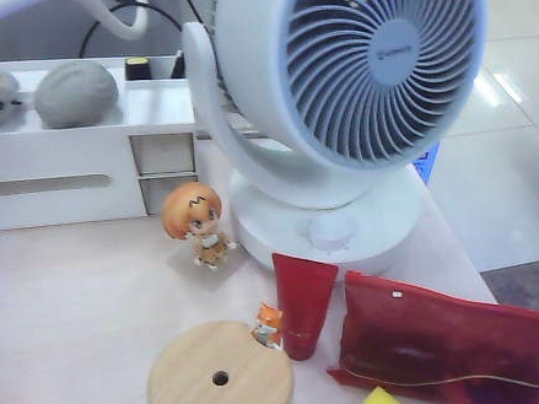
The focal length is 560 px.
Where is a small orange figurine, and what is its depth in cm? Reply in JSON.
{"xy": [192, 204], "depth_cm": 50.2}
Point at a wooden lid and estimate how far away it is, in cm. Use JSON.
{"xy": [220, 388], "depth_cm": 40.1}
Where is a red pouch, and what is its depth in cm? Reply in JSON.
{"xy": [416, 341], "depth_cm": 46.8}
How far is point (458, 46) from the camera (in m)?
0.444
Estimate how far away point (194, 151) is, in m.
0.566
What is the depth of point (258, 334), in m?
0.429
